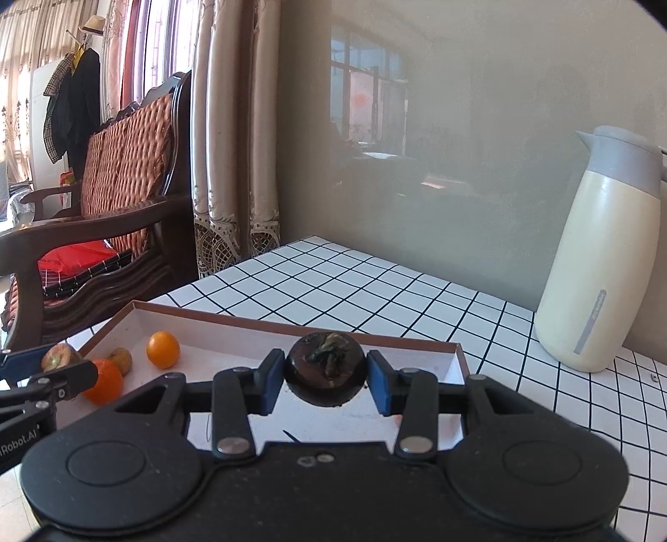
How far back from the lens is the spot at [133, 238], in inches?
29.9 in
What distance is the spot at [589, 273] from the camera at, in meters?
0.237 m
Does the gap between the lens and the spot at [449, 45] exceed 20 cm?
yes
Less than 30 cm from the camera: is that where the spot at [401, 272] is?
no
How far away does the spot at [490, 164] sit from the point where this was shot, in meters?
0.384 m
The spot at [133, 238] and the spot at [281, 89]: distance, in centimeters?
57.2 cm
